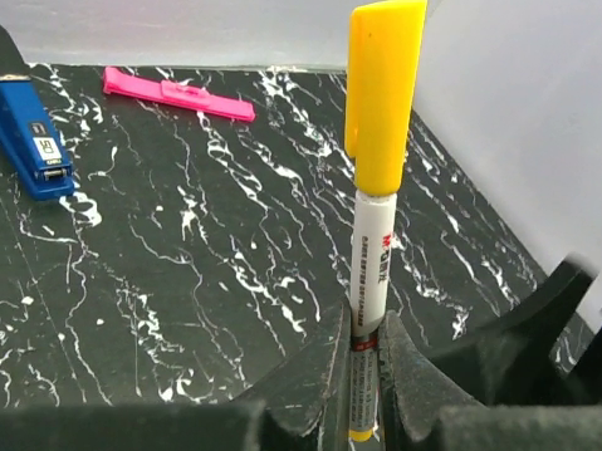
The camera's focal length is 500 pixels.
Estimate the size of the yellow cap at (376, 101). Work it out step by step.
Actual size ~ 4.1 cm
Edge pixels: (364, 191), (390, 0)
Size in the image = sqrt((390 - 364)**2 + (191 - 0)**2) = 193 px
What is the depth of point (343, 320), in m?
0.13
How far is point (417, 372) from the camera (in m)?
0.10
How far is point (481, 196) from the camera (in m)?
0.75
